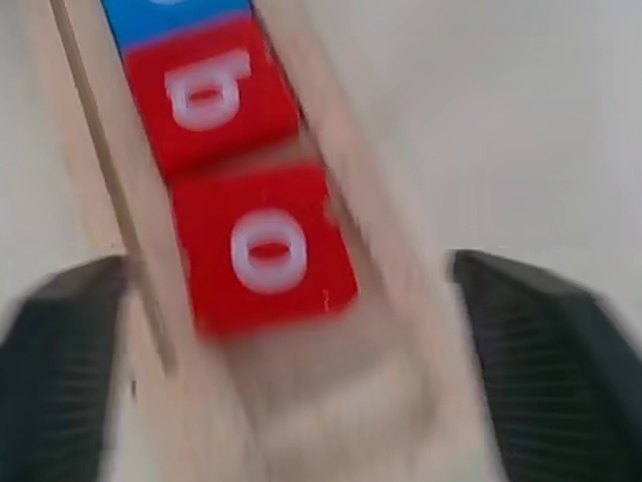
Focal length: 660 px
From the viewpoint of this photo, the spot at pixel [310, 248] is 12.5 centimeters away.
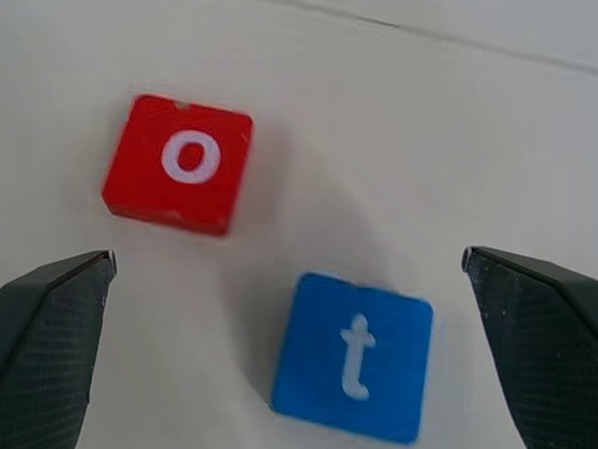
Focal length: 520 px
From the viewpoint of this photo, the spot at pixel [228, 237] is 13.8 centimeters away.
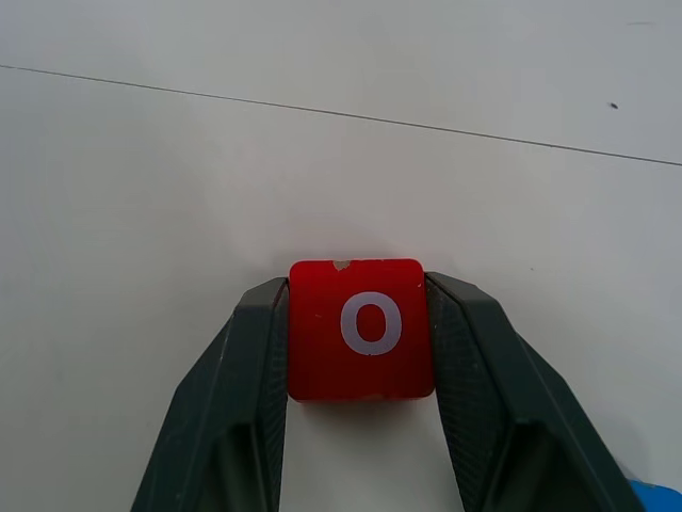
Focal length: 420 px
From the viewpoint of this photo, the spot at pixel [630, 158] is 13.2 centimeters away.
